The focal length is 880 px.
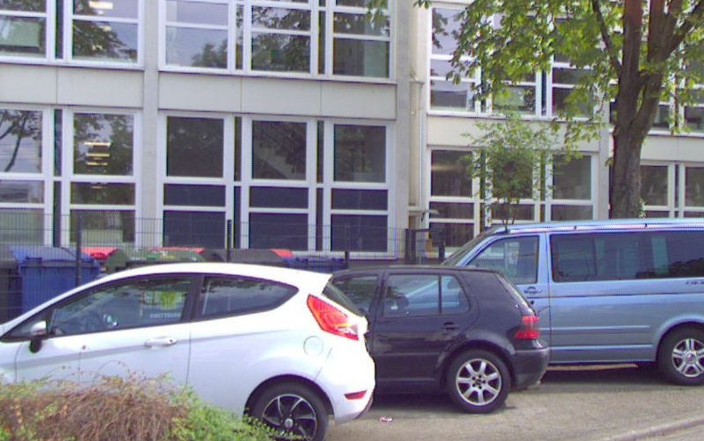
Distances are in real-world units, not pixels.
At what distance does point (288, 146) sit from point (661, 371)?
44.1 ft

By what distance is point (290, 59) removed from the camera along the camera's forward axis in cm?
1901

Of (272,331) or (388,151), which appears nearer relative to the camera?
(272,331)

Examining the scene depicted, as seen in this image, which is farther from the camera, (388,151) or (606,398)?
(388,151)

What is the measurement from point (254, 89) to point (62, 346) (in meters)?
12.5

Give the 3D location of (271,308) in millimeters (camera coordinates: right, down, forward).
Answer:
(-620, 644, 6677)

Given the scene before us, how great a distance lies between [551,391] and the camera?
9719mm

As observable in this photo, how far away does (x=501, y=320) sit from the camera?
28.7 feet

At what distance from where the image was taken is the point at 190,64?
1819 centimetres

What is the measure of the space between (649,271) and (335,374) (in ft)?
18.7

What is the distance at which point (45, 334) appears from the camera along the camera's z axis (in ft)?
21.4

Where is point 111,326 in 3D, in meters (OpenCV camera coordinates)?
(-2.22, 0.93, 7.97)

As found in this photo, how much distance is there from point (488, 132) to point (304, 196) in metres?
5.04

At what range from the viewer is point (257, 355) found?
6549 mm

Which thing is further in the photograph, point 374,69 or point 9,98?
point 374,69

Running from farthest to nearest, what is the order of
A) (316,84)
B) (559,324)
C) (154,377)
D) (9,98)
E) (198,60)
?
(198,60) > (316,84) > (9,98) > (559,324) > (154,377)

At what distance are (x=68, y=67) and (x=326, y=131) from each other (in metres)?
5.48

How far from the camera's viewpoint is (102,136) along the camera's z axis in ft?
64.3

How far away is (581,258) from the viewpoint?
10.9m

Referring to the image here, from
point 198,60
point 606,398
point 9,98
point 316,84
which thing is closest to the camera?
point 606,398

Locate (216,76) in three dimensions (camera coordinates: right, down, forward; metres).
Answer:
(-2.83, -2.88, 18.27)

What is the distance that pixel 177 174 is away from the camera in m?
18.1

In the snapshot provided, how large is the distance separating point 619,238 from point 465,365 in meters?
3.50
